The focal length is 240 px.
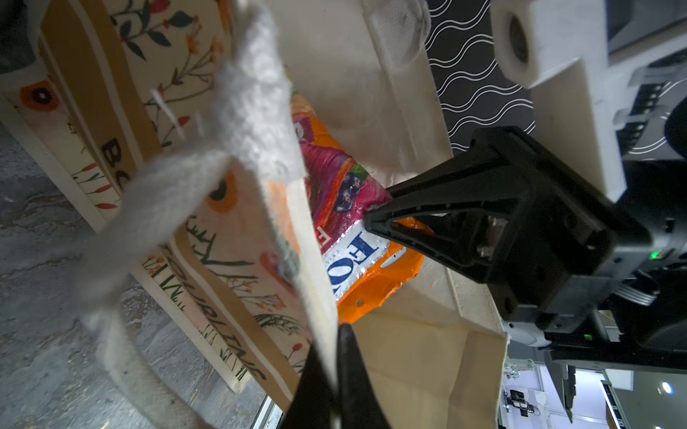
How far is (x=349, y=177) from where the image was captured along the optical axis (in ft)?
0.464

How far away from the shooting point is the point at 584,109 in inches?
3.49

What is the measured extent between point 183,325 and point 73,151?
0.191 meters

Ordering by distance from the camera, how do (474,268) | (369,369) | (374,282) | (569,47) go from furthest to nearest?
(369,369), (374,282), (474,268), (569,47)

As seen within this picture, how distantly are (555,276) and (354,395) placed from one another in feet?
0.336

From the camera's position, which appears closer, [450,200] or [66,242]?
[450,200]

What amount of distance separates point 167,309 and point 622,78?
1.171 feet

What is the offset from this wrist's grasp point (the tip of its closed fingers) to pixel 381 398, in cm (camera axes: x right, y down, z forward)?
(5.4, 17.5, 19.9)

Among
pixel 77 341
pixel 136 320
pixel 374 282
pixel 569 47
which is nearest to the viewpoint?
pixel 569 47

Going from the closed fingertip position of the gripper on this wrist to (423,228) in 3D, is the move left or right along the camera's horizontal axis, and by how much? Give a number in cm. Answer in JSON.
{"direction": "right", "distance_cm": 5.5}

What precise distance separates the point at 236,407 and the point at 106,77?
34.7cm

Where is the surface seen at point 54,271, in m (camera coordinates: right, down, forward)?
(-0.232, 0.055, 0.197)

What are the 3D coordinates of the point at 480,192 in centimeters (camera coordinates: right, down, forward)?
(7.0, -0.4, 11.8)

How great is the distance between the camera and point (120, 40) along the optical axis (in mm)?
97

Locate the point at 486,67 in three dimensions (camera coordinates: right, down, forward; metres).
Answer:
(0.262, -0.221, 0.422)

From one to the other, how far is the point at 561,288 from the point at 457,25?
45.3 cm

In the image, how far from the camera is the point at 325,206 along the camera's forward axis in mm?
145

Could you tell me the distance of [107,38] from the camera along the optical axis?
0.100m

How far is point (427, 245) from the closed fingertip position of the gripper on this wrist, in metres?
0.079

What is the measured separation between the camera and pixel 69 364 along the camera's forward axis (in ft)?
0.638

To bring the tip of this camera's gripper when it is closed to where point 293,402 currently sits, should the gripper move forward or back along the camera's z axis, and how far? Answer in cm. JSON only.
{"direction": "back", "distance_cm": 3.5}

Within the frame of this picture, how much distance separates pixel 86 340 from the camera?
20.4 centimetres

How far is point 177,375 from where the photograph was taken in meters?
0.253

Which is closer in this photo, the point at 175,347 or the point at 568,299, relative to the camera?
the point at 568,299

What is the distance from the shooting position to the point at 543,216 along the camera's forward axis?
4.42 inches

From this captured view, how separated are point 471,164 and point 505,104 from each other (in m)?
0.409

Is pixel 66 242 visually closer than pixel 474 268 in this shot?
No
